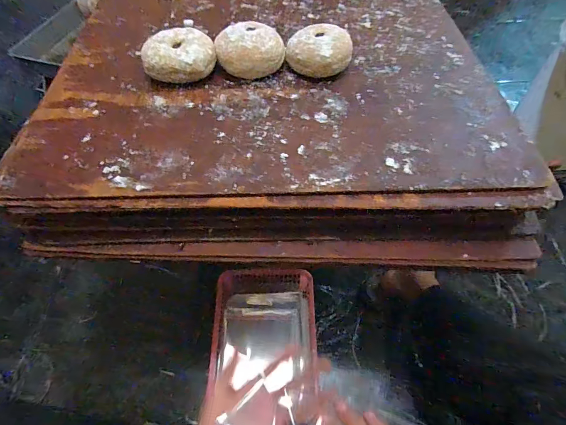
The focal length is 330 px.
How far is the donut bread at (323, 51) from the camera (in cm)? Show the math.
Endpoints: (285, 50), (353, 50)
Physical size ≈ 8.9 cm
Apparent size = 353 − 285 = 68 px
Depth = focal length × physical size ÷ apparent size = 330 × 8.9 ÷ 68 = 43.2 cm
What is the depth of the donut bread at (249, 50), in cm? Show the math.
Endpoints: (215, 50), (285, 50)
Physical size ≈ 9.0 cm
Apparent size = 285 − 215 = 70 px
Depth = focal length × physical size ÷ apparent size = 330 × 9.0 ÷ 70 = 42.4 cm
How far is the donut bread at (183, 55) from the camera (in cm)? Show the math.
Endpoints: (140, 55), (216, 55)
Physical size ≈ 9.5 cm
Apparent size = 216 − 140 = 76 px
Depth = focal length × physical size ÷ apparent size = 330 × 9.5 ÷ 76 = 41.2 cm
